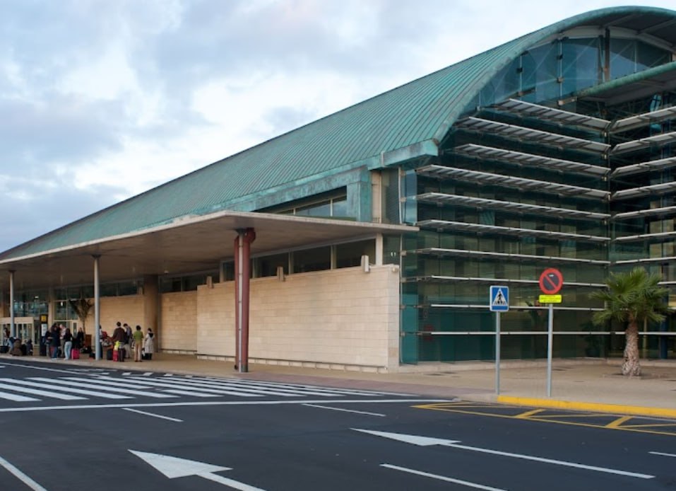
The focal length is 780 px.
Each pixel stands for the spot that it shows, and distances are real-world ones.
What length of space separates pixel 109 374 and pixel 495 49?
64.9 ft

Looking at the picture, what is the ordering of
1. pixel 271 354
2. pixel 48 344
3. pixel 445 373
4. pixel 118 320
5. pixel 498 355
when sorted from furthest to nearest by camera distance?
pixel 118 320, pixel 48 344, pixel 271 354, pixel 445 373, pixel 498 355

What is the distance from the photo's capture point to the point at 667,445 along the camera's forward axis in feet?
38.6

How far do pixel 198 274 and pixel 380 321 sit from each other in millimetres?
20305

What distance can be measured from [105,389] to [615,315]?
16.5m

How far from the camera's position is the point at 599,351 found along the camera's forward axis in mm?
33938

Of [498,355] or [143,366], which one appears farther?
[143,366]

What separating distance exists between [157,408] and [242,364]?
37.3ft

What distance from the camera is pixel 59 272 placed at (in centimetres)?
4928

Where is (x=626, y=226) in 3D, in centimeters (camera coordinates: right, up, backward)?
(1256, 84, -3412)

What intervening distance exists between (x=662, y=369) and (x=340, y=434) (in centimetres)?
2121

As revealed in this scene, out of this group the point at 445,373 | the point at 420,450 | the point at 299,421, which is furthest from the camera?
the point at 445,373

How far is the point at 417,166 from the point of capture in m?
28.6

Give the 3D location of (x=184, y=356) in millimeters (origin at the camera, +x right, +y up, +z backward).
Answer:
(-8629, -6195, -43969)

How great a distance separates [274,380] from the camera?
24.6 meters

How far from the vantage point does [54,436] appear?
478 inches

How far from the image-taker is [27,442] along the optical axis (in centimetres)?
1161

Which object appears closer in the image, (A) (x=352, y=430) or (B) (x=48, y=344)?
(A) (x=352, y=430)

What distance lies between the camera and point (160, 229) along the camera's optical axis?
28078 mm

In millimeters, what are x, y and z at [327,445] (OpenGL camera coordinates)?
(-154, -2909, -11438)

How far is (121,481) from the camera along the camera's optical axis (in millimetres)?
8914

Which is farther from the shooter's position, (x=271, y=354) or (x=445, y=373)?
(x=271, y=354)

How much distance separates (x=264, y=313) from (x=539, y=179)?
12.9m
